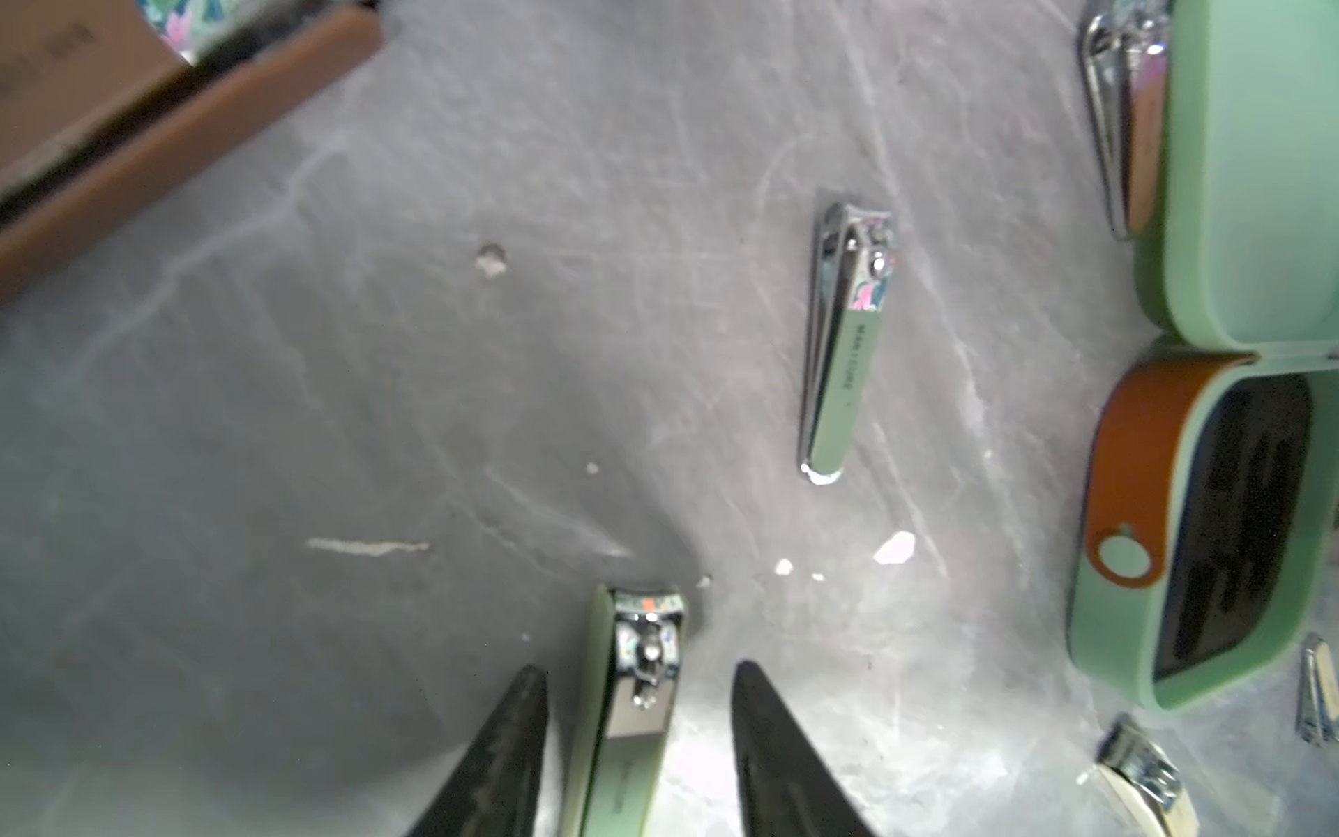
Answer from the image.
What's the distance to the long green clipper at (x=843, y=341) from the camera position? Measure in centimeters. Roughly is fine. 10cm
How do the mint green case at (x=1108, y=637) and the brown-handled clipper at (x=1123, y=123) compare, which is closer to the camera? the brown-handled clipper
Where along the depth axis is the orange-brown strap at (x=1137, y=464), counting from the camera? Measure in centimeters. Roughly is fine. 14cm
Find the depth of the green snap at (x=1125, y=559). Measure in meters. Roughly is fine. 0.14m
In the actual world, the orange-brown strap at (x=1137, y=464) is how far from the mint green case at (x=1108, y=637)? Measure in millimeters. 53mm
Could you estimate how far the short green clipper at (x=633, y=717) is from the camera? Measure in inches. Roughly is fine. 4in
